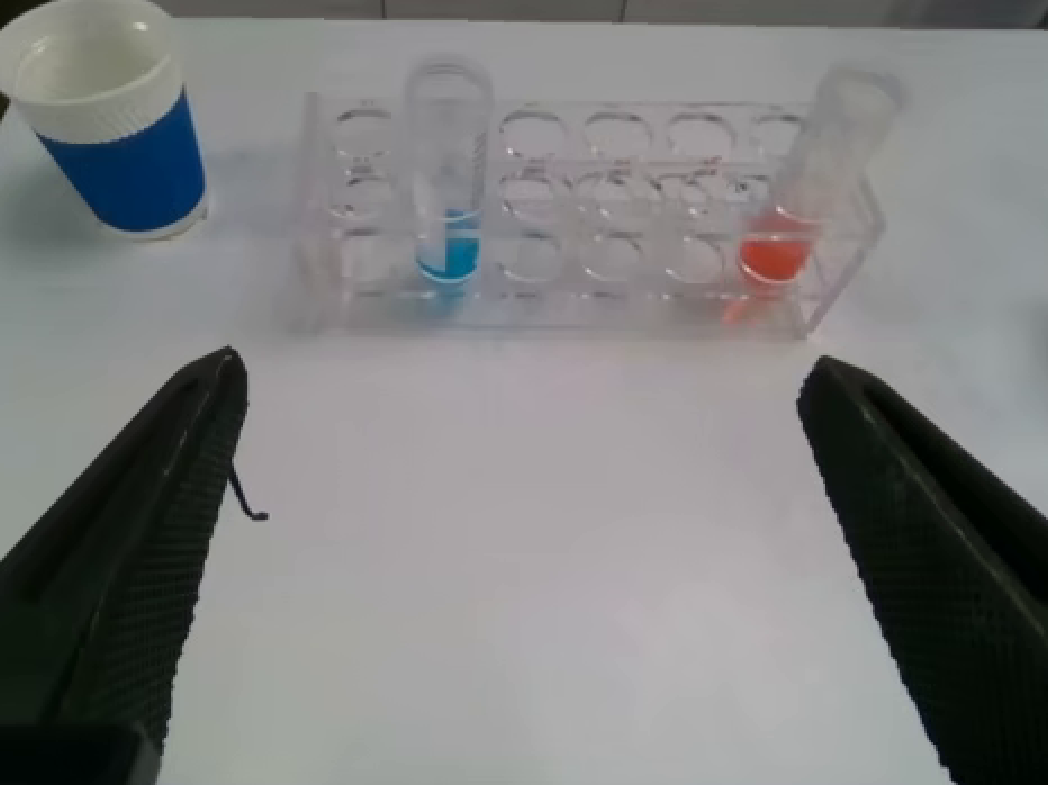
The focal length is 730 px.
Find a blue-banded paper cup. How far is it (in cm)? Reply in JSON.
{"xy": [86, 66], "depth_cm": 32.0}
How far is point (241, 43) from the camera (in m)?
0.454
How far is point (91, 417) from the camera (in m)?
0.321
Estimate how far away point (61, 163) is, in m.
0.326
